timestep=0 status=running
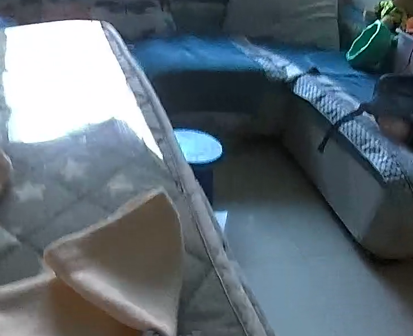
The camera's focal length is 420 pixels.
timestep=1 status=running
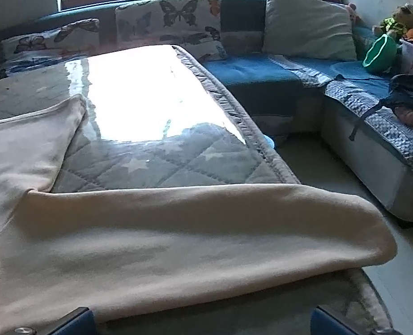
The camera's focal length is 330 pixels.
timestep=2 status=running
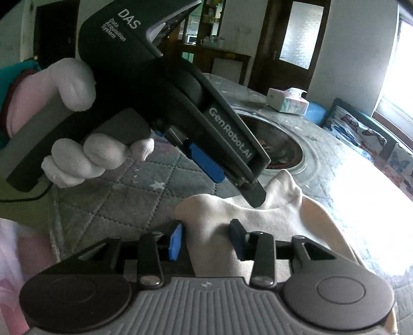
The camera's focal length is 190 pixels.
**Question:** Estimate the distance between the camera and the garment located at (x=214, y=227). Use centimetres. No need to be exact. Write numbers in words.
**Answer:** Fifteen centimetres.

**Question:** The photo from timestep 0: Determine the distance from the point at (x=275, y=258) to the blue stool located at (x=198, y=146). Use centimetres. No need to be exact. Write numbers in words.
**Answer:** Forty centimetres.

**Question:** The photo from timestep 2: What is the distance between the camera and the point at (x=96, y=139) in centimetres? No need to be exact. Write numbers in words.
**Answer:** Eleven centimetres.

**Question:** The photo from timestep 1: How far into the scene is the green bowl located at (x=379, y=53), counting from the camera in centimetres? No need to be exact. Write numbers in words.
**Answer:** One hundred fifty-three centimetres.

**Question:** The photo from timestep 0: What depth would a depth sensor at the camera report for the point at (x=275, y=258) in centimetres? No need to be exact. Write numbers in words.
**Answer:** One hundred twenty centimetres.

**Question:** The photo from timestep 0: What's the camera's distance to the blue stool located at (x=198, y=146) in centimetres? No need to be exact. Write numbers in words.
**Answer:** One hundred twenty-seven centimetres.

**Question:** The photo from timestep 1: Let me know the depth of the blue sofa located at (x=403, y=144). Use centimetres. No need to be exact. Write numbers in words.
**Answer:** One hundred two centimetres.

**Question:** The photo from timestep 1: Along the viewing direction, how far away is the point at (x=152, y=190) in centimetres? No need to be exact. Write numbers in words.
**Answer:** Twenty-one centimetres.

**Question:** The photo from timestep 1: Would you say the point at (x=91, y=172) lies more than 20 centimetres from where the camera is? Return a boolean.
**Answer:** True

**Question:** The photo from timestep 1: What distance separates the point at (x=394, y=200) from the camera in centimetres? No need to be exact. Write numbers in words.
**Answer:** One hundred eleven centimetres.

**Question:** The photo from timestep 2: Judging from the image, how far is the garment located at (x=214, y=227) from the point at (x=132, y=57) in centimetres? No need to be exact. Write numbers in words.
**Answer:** Thirteen centimetres.

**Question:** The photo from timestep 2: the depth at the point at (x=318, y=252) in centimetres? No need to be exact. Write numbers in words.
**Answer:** Seven centimetres.

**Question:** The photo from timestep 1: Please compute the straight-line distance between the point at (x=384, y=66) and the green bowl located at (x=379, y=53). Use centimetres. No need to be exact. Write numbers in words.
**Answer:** Seven centimetres.

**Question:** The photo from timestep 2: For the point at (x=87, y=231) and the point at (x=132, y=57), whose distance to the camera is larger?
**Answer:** The point at (x=87, y=231).

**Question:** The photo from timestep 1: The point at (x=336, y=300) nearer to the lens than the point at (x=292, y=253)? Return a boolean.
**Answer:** True

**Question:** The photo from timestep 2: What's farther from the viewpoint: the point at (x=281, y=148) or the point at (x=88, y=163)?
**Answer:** The point at (x=281, y=148).

